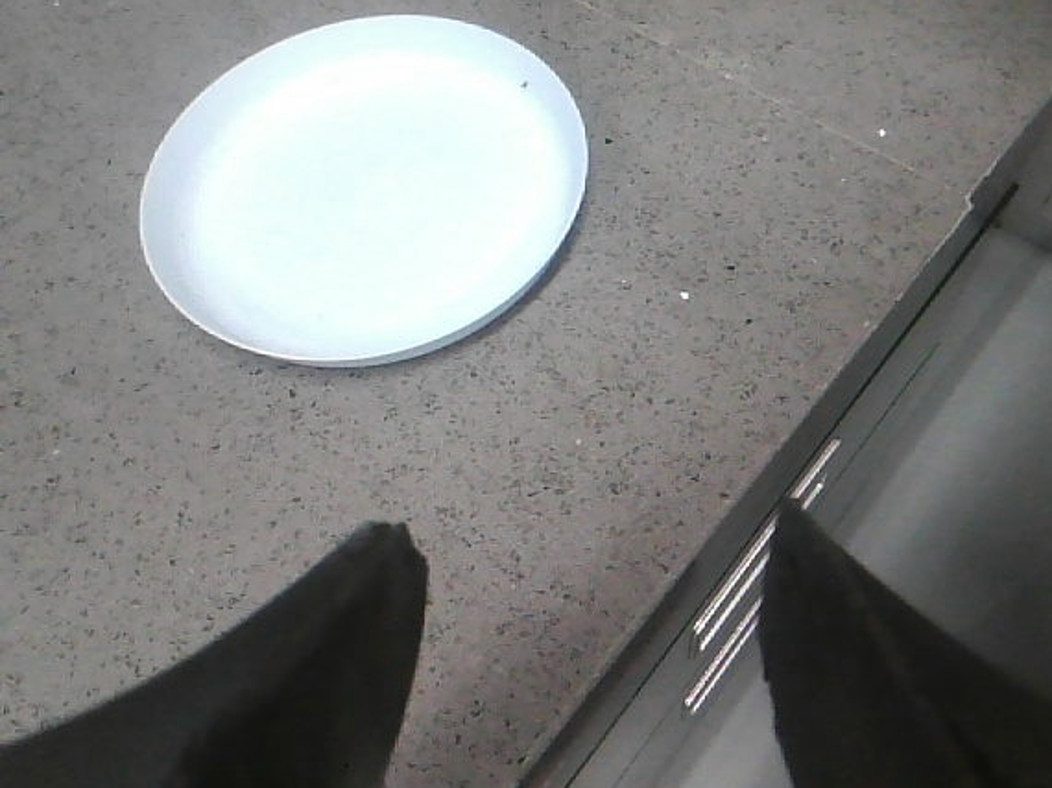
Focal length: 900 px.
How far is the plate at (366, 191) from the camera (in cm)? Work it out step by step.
Physical span ≈ 18.2 cm
Opposite edges: (143, 190), (582, 190)
Span in pixels = 582 - 143 = 439 px
Depth = focal length · physical span / span in pixels = 900 · 18.2 / 439 = 37.3 cm
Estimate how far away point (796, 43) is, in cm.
41.9
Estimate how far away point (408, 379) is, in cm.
34.6
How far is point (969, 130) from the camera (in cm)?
38.6
